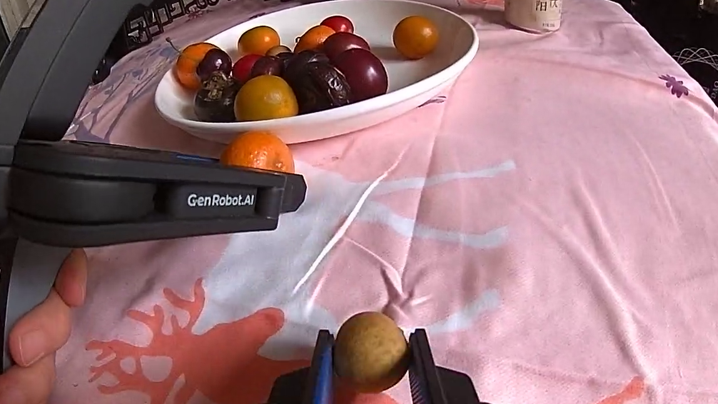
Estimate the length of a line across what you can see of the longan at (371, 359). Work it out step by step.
True size ≈ 2.5 cm
Endpoints: (371, 311), (371, 393)
Apparent size = 393 - 311 = 82 px
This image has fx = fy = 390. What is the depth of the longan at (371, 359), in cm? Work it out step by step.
Depth = focal length · true size / apparent size = 390 · 2.5 / 82 = 11.9 cm
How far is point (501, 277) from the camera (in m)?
0.153
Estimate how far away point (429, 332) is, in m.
0.141
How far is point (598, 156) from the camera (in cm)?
19.7
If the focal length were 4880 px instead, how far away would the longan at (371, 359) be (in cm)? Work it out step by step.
Depth = focal length · true size / apparent size = 4880 · 2.5 / 82 = 148.8 cm
